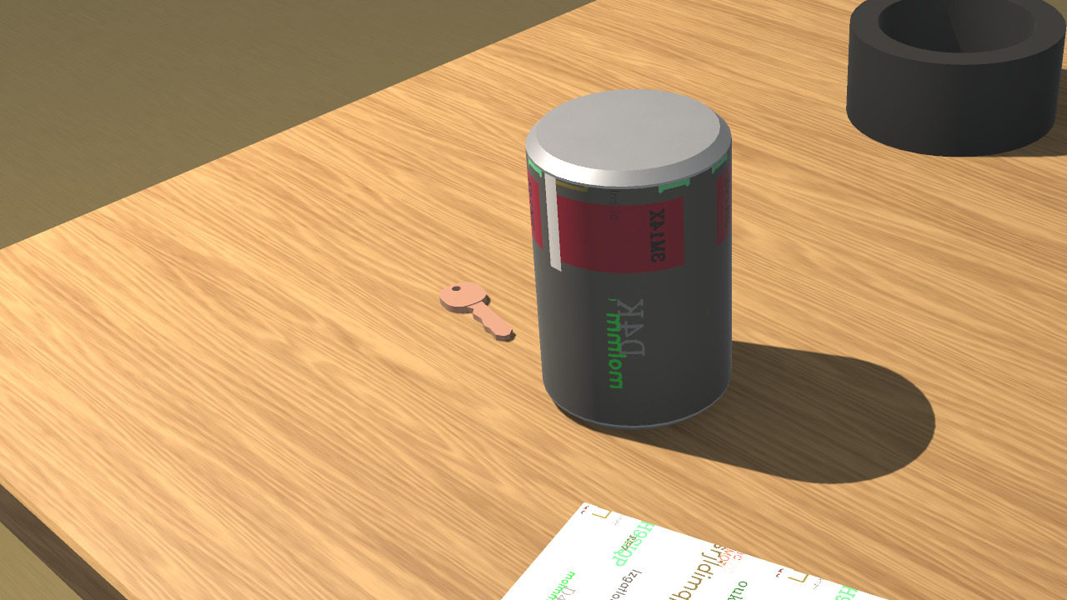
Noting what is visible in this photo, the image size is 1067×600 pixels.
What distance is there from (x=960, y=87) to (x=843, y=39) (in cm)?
15.5

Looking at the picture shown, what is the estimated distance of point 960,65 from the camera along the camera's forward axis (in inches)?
29.93

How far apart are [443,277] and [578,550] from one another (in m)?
0.213

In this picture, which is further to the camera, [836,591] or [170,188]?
[170,188]

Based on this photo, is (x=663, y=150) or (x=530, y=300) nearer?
(x=663, y=150)

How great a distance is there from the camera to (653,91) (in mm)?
611

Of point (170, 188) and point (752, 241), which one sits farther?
point (170, 188)

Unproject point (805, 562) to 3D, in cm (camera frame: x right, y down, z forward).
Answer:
(9.1, 8.8, 54.8)

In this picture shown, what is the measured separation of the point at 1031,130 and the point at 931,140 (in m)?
0.049

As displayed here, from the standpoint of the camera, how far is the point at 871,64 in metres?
0.789

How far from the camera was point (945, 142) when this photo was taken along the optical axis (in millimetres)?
782

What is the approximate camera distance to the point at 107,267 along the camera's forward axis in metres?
0.747

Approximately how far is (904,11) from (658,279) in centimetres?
32.7

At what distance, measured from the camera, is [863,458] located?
593mm

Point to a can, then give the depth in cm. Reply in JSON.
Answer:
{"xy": [633, 256], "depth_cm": 57.1}

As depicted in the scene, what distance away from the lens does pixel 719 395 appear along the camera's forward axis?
62.2 cm

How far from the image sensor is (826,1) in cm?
96.0

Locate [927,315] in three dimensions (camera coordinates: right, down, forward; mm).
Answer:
(161, 6, 670)
